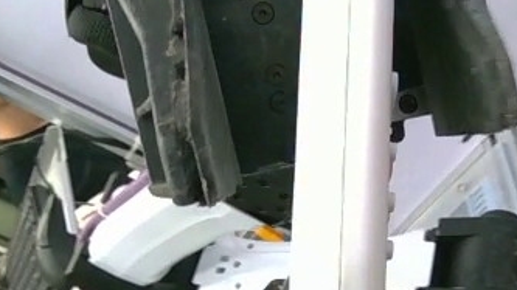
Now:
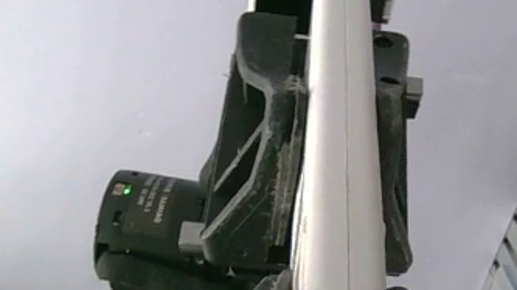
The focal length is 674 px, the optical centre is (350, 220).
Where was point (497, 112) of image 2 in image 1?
out of view
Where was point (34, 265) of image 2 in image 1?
out of view
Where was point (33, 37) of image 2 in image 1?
out of view
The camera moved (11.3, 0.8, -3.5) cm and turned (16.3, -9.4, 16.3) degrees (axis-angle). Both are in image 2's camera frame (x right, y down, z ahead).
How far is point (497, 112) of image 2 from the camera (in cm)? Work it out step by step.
Match in image 1: out of view, so can't triangulate
Estimated depth ≈ 68.3 cm
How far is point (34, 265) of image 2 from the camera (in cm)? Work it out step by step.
Match in image 1: out of view, so can't triangulate
Estimated depth ≈ 74.7 cm
